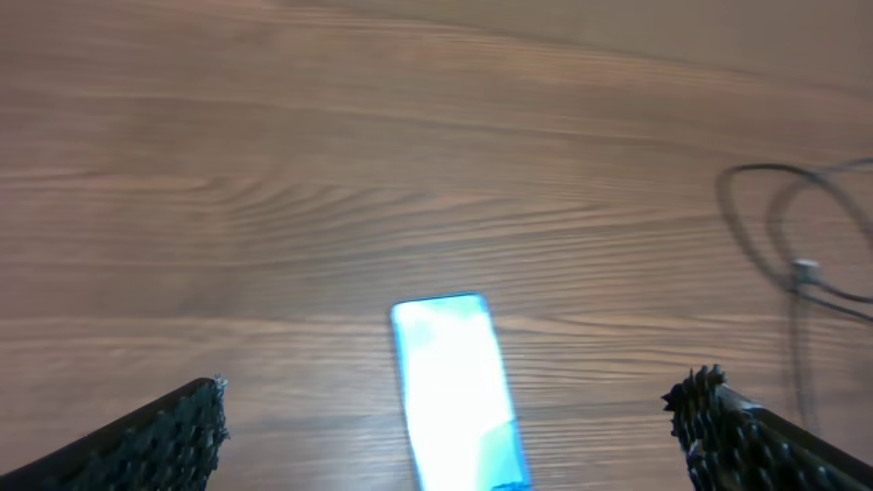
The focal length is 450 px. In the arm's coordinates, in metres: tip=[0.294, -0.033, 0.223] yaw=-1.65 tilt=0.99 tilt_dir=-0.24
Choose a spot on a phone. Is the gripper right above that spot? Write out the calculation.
Phone: pixel (461, 427)
Spot straight below the gripper: (350, 466)
Offset right in the image ~ 0.075 m
Offset up in the image ~ 0.027 m
Image right, in the arm's axes = (cos(yaw), sin(yaw)) = (cos(-1.65), sin(-1.65)) = (-0.079, -0.997)
Image up, in the arm's axes = (-sin(yaw), cos(yaw)) = (0.997, -0.079)
Move = offset right * image right + offset up * image up = 0.075 * (-0.079, -0.997) + 0.027 * (0.997, -0.079) = (0.021, -0.077) m
Goal = tip + move = (0.294, -0.033) + (0.021, -0.077) = (0.315, -0.110) m
Length of the move = sqrt(0.021**2 + (-0.077)**2) = 0.080 m
Lined up (within 0.02 m)? 0.080 >= 0.02, so no
